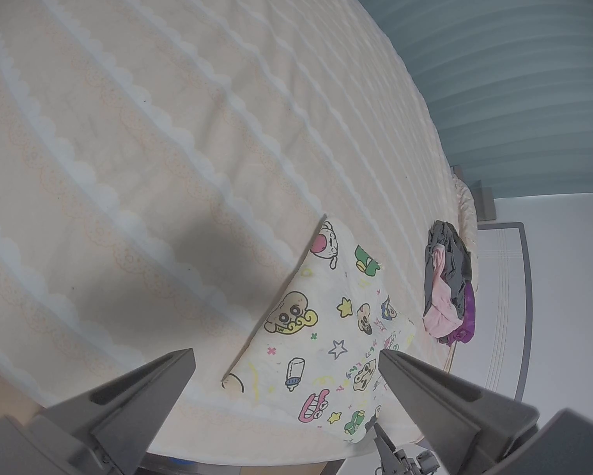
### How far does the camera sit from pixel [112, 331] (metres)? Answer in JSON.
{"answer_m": 0.098}

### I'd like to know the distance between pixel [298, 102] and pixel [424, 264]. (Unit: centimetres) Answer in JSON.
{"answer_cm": 51.2}

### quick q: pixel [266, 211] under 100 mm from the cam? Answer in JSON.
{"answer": false}

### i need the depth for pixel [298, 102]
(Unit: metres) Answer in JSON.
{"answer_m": 0.239}

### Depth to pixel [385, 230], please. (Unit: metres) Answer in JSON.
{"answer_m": 0.354}

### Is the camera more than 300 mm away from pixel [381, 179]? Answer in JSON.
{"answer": true}

